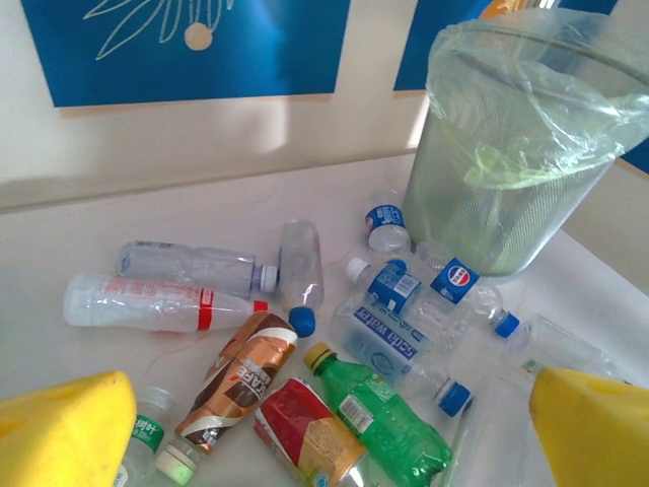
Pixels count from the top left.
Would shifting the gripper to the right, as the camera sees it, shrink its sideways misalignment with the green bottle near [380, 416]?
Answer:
yes
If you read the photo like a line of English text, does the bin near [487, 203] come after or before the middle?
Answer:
after
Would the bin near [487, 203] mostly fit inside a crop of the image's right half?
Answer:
yes
